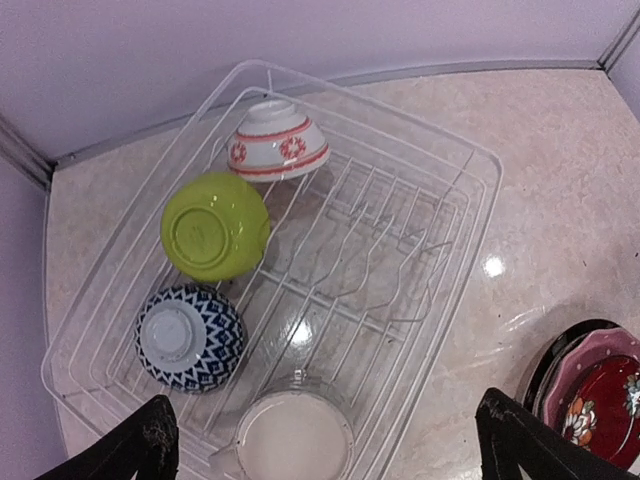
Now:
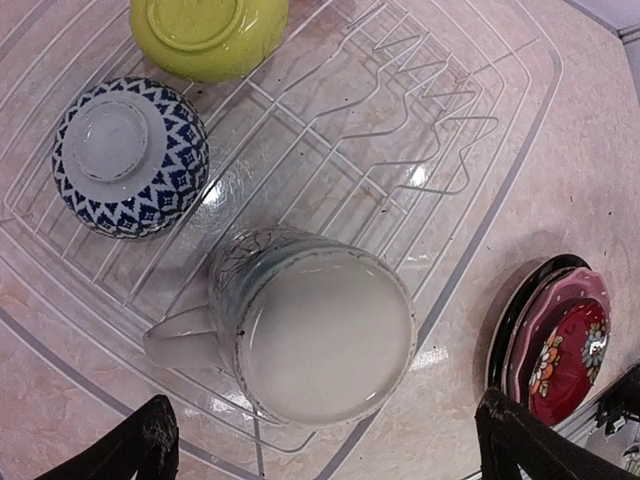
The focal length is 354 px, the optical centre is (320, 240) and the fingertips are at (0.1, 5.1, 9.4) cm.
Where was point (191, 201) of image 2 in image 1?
[235, 363]
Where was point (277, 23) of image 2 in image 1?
[259, 231]
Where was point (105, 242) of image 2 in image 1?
[182, 396]
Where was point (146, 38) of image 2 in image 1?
[177, 262]
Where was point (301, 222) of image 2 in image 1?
[323, 364]
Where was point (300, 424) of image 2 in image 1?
out of view
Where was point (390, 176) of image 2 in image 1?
[390, 311]
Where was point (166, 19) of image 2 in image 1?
[185, 249]
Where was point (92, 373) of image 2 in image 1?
out of view
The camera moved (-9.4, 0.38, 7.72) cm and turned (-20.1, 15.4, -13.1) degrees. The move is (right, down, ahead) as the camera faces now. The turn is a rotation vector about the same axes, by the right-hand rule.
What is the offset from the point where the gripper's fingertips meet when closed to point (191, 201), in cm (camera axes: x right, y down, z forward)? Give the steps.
In image 1: (235, 363)
Lens distortion: small
Corrected for the turn = (235, 363) rotated by (20.1, -15.4, 13.1) degrees = (118, 206)
Parallax in x = 118 - 191 = -73 px
Pixels from centre = 118 - 320 = -202 px
Depth = (focal length * move right - pixels from centre * move ahead) / parallax = (354 * (-9.4) - (-202) * 7.72) / (-73) = (-3327.6 - (-1559.44)) / (-73) = -1768.16 / (-73) = 24.2 cm
Right of the camera: about -9.3 cm
Down from the camera: about -2.8 cm
From the fingertips = (right, down, depth) - fingertips = (-9.3, -2.8, 24.2) - (0.1, 5.1, 9.4) = (-9.4, -7.9, 14.8) cm
Is that point where the fingertips would close? no
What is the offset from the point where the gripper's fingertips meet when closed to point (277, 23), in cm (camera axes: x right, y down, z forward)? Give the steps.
In image 1: (259, 231)
Lens distortion: significant, but it mostly cancels in the depth
Corrected for the turn = (259, 231) rotated by (20.1, -15.4, 13.1) degrees = (164, 64)
Parallax in x = 164 - 277 = -113 px
Pixels from centre = 164 - 320 = -156 px
Depth = (focal length * move right - pixels from centre * move ahead) / parallax = (354 * (-9.4) - (-156) * 7.72) / (-113) = (-3327.6 - (-1204.32)) / (-113) = -2123.28 / (-113) = 18.8 cm
Right of the camera: about -2.7 cm
Down from the camera: about -13.3 cm
From the fingertips = (right, down, depth) - fingertips = (-2.7, -13.3, 18.8) - (0.1, 5.1, 9.4) = (-2.8, -18.4, 9.4) cm
Is that point where the fingertips would close? no
